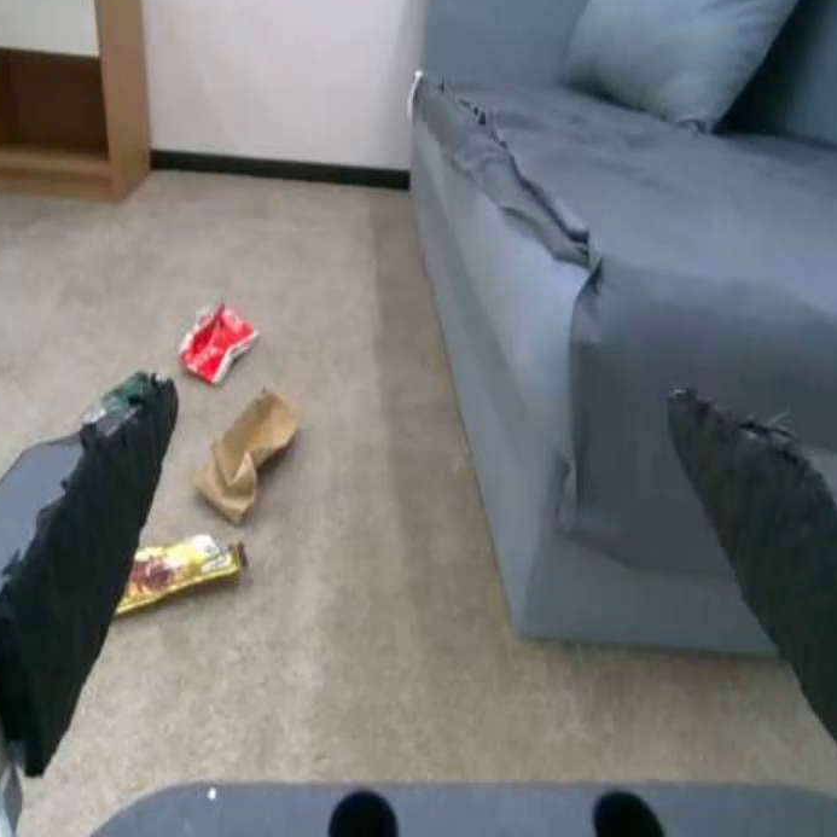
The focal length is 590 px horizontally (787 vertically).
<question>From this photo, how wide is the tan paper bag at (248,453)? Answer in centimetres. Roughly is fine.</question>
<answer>Something like 7 centimetres.</answer>
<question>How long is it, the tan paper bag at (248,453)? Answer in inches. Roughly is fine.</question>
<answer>Best guess, 6 inches.</answer>
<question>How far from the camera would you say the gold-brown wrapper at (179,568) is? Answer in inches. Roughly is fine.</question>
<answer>I'd say 25 inches.</answer>
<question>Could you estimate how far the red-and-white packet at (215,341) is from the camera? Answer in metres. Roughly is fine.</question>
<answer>Approximately 0.98 metres.</answer>
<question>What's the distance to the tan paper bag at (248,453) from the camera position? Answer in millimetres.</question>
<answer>Around 704 millimetres.</answer>
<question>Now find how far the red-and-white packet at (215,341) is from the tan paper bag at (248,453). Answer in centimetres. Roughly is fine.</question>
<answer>~32 centimetres</answer>
